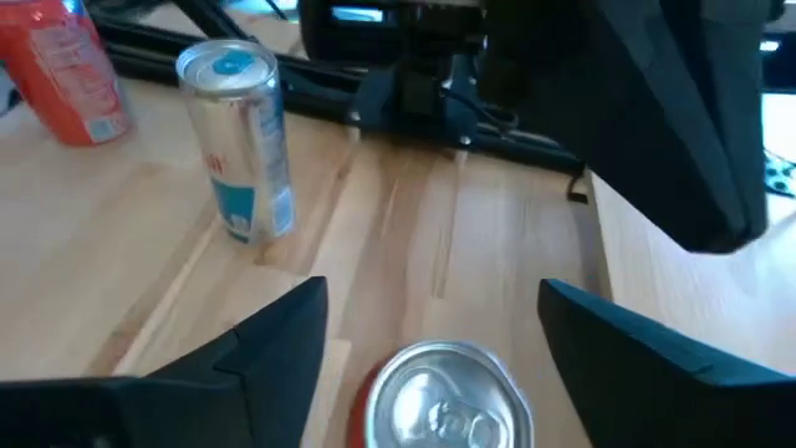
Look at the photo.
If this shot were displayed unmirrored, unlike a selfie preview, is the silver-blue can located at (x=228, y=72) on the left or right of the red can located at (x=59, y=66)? Right.
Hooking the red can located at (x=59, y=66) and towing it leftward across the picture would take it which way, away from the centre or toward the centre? Away from the centre.
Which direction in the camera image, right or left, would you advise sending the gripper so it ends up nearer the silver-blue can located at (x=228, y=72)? Left.
